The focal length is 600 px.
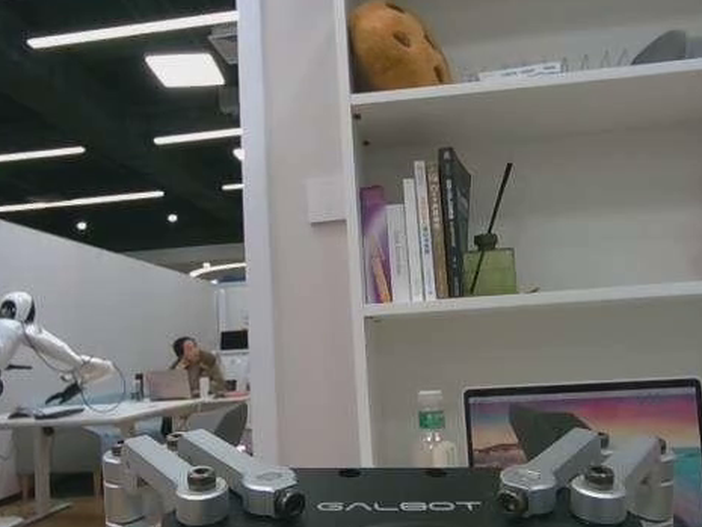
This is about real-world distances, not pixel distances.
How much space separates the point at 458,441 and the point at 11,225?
446.6 cm

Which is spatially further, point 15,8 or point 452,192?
point 15,8

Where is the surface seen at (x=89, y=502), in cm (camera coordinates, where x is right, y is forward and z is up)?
(-186.1, 415.3, -169.9)

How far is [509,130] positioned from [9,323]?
9.067 ft

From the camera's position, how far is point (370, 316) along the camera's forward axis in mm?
949

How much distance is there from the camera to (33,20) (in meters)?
4.96

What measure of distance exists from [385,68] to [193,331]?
5.82 m

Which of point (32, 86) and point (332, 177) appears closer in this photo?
point (332, 177)

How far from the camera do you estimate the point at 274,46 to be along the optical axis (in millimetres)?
1271

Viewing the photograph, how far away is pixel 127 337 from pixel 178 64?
2605 mm

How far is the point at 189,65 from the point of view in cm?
529.5

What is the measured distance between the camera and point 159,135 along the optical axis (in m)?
6.52

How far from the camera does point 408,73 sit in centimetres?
98.7

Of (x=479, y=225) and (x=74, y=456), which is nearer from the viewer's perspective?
(x=479, y=225)

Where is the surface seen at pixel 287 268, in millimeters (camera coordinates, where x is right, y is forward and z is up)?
(-129, 1206, -9)

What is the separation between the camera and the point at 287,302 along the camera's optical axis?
1.20m

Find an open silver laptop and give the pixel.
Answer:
(665, 434)

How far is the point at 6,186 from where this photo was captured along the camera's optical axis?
7201 mm
